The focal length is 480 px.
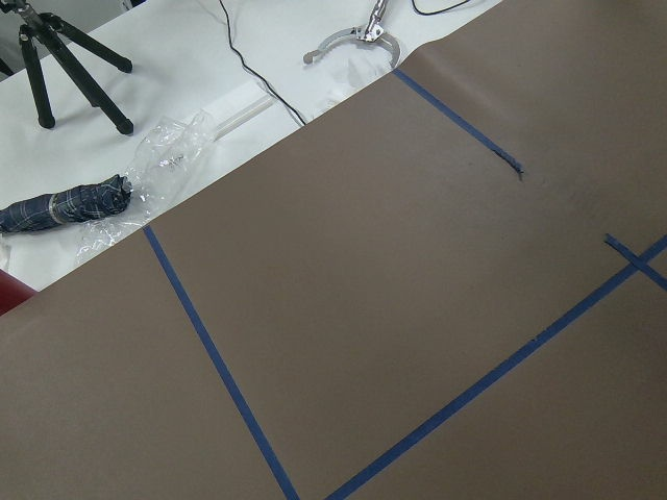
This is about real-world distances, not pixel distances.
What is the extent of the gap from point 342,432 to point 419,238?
22.3 cm

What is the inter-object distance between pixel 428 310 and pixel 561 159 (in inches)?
9.54

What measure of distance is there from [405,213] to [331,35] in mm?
495

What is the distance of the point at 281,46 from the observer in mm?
916

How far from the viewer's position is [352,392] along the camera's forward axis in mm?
472

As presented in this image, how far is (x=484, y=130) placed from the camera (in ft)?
1.972

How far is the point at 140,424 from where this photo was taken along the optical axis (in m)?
0.495

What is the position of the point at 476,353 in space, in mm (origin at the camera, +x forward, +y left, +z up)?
(468, -138, -97)

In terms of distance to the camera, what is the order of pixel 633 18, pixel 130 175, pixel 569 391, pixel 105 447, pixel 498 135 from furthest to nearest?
pixel 130 175 > pixel 633 18 > pixel 498 135 > pixel 105 447 > pixel 569 391

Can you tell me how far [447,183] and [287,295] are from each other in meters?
0.229

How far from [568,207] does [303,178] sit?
310 mm

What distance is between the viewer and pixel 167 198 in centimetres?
75.2

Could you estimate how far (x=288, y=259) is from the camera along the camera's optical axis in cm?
56.0

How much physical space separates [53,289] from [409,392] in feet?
1.476

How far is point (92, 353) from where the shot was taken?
545mm

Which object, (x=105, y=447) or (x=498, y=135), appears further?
(x=498, y=135)

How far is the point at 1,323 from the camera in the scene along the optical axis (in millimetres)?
589

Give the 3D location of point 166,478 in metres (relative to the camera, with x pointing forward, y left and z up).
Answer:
(0.463, 0.160, -0.216)

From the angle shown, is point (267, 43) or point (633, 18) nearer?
point (633, 18)

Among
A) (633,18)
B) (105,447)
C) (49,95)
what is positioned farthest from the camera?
(49,95)

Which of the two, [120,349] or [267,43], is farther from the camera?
[267,43]

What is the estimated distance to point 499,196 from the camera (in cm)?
55.1

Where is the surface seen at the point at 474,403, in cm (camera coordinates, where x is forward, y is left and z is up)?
(44.6, -12.9, -13.9)
